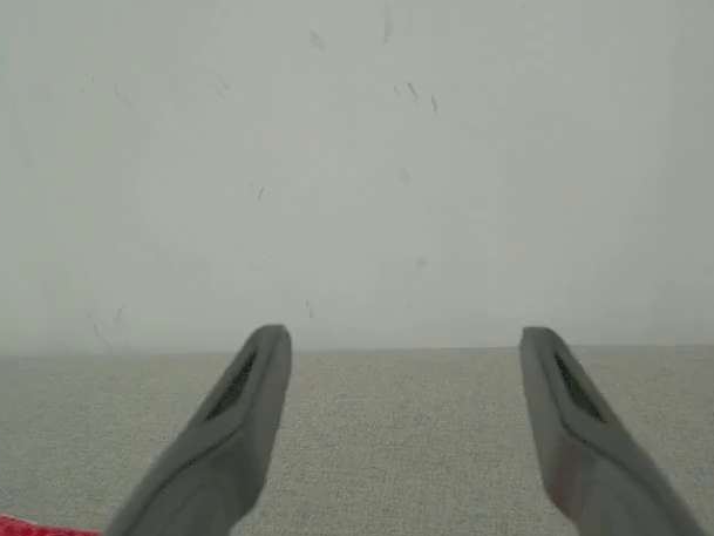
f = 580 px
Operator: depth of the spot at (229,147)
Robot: 568 millimetres.
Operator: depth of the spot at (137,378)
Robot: 469 millimetres.
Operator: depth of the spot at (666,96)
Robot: 460 millimetres.
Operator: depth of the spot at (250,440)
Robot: 83 millimetres.
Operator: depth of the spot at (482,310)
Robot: 573 millimetres.
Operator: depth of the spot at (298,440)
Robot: 363 millimetres.
